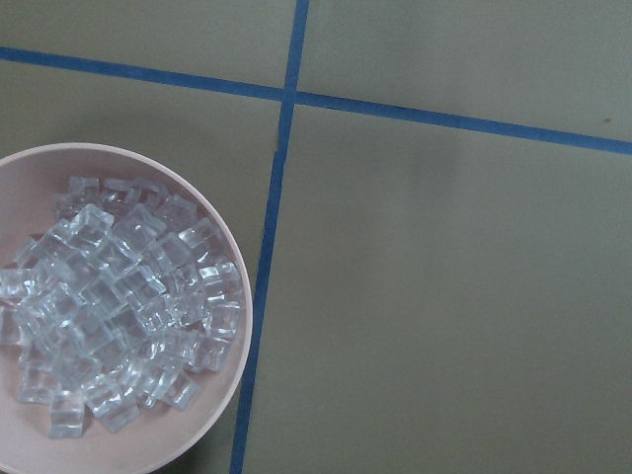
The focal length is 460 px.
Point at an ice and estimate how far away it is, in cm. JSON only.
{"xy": [66, 410], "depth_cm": 30.7}
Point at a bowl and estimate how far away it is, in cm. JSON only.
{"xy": [34, 173], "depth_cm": 28.4}
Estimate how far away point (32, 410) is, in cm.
30.8
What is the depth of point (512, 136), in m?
0.37
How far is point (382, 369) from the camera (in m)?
0.37
